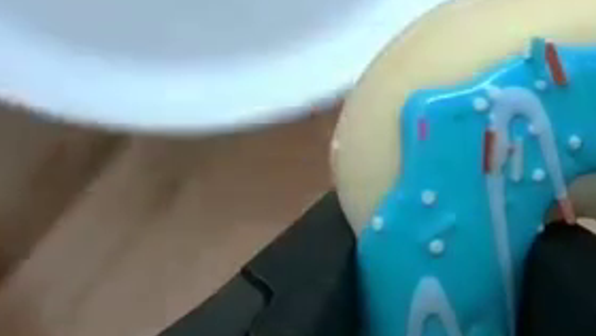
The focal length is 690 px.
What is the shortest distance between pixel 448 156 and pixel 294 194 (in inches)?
4.77

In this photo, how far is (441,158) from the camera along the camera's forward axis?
0.082 m

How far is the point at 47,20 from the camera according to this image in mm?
166

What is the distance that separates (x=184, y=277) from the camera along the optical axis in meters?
0.201

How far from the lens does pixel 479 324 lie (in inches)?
3.32

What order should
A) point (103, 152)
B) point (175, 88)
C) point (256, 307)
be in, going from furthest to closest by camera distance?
1. point (103, 152)
2. point (175, 88)
3. point (256, 307)

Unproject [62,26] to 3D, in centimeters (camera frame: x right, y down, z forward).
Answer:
(-5.5, -3.4, 16.6)

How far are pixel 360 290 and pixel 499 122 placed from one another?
1.04 inches

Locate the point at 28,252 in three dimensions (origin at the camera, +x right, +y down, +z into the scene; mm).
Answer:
(-70, 21, 192)

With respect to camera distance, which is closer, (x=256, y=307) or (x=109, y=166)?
(x=256, y=307)

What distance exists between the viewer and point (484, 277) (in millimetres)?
83

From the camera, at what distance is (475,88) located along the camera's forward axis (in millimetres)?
81

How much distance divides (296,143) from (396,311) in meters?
0.117

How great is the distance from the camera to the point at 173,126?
0.168 meters

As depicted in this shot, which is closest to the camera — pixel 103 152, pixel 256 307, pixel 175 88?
pixel 256 307

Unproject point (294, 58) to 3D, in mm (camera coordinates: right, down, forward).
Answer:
(0, -28, 174)

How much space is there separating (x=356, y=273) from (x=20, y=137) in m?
0.128

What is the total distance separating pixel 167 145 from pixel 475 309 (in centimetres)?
12.4

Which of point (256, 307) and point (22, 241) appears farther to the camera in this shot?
point (22, 241)

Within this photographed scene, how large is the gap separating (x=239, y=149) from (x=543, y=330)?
0.410ft

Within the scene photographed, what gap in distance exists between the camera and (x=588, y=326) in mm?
69

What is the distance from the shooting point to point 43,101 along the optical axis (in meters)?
0.162

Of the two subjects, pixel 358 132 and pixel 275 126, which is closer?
pixel 358 132
